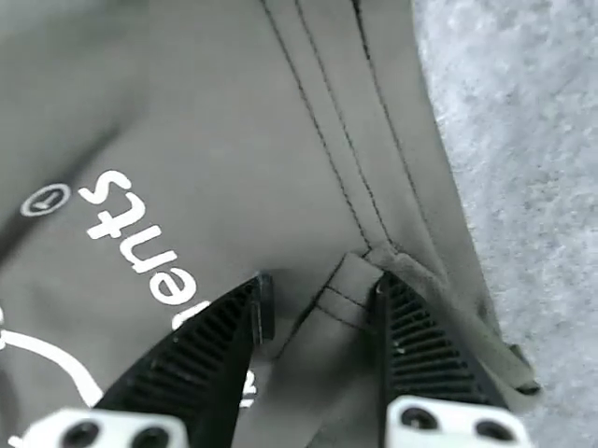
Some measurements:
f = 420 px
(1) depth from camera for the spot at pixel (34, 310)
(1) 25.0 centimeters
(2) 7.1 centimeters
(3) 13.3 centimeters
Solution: 3
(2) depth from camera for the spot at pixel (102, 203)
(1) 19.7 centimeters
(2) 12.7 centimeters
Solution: 2
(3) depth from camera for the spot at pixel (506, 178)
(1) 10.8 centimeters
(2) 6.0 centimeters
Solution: 1
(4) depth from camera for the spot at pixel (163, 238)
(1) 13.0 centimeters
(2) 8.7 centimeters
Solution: 1
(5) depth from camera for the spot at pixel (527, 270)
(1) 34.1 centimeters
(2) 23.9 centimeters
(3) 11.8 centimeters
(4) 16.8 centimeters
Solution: 3
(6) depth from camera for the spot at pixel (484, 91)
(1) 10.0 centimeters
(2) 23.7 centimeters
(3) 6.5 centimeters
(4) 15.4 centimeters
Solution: 1
